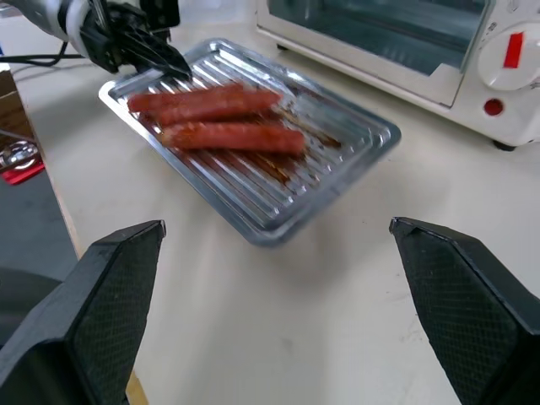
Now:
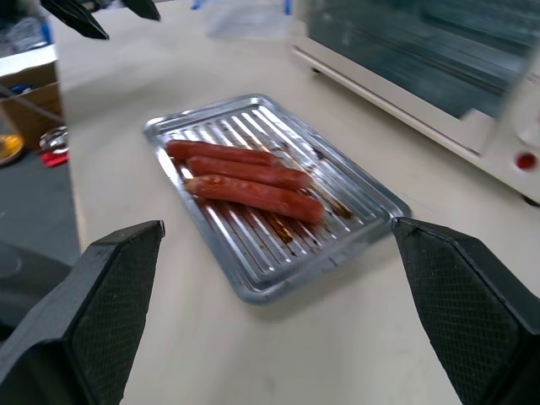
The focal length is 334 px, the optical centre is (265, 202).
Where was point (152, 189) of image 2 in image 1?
[137, 180]
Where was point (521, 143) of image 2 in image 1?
[488, 90]
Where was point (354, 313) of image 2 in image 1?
[356, 268]
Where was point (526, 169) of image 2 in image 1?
[495, 114]
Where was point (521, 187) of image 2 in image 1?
[491, 132]
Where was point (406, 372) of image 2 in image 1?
[412, 314]
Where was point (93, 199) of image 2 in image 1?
[77, 198]
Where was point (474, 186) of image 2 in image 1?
[448, 139]
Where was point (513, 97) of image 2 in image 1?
[475, 47]
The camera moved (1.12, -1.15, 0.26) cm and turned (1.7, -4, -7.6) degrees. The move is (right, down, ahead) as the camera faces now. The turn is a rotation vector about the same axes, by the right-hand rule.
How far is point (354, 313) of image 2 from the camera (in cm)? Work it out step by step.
In image 1: (356, 268)
Lens distortion: small
Corrected for the turn = (356, 268) rotated by (-1.7, 4, 7.6) degrees = (372, 293)
Shift in y = 293 - 313 = -20 px
Pixels from centre = 293 - 202 = 91 px
Depth = (focal length * move down - pixels from centre * move ahead) / shift = (334 * (-1.15) - 91 * 0.26) / (-20) = (-384.1 - 23.66) / (-20) = -407.76 / (-20) = 20.4 cm
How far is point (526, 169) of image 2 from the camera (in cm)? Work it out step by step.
In image 1: (495, 114)
Lens distortion: small
Corrected for the turn = (495, 114) rotated by (-1.7, 4, 7.6) degrees = (539, 154)
Shift in y = 154 - 169 = -15 px
Pixels from centre = 154 - 202 = -48 px
Depth = (focal length * move down - pixels from centre * move ahead) / shift = (334 * (-1.15) - (-48) * 0.26) / (-15) = (-384.1 - (-12.48)) / (-15) = -371.62 / (-15) = 24.8 cm
